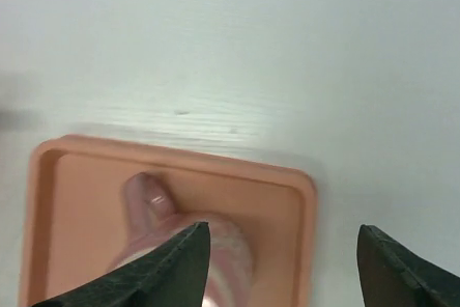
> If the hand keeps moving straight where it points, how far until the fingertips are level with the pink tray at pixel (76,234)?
Looking down the gripper's axis, the fingertips are behind the pink tray at pixel (76,234) by 10.4 centimeters.
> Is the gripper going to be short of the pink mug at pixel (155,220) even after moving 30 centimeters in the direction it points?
no
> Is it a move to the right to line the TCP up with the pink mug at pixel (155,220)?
no
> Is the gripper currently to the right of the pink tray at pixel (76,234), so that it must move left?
yes
